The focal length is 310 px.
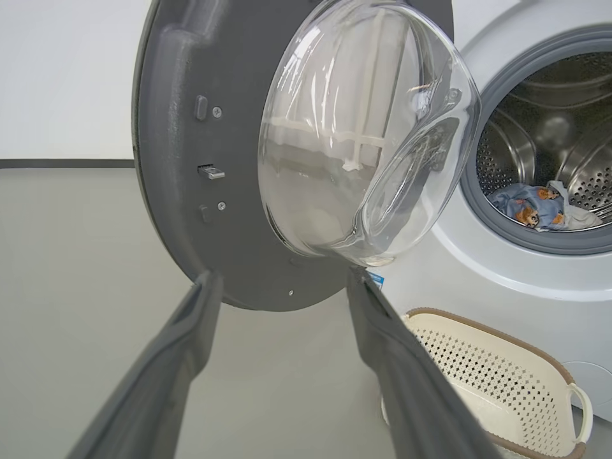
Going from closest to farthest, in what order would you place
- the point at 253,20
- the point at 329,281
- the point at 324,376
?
the point at 253,20, the point at 329,281, the point at 324,376

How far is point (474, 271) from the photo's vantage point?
587 mm

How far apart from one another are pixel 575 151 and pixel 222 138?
84.4cm

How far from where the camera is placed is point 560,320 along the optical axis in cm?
54.3

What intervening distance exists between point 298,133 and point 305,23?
0.276ft

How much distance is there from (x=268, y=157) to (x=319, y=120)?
54mm

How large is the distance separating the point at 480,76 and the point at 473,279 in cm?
35.1

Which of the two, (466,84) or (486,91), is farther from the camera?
(486,91)

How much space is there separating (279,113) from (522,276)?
0.538m

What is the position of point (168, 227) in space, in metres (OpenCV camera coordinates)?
(-0.106, -0.001, 0.235)

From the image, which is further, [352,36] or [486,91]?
[486,91]

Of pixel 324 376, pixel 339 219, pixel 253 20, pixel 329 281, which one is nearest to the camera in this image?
pixel 253 20

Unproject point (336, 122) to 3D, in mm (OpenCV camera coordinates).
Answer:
(27, -94, 272)

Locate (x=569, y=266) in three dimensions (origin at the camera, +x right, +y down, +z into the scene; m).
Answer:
(0.434, 0.061, 0.521)

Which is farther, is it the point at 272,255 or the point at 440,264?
the point at 440,264

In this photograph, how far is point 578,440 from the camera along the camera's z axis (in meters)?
0.426

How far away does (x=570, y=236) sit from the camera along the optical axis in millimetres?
521

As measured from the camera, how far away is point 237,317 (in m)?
0.710

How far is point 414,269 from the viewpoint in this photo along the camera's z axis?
648 mm

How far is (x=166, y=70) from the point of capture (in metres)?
0.194

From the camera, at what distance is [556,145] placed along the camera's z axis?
2.415 feet

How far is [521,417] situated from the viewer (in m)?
0.568

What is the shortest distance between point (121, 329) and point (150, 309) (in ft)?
0.245
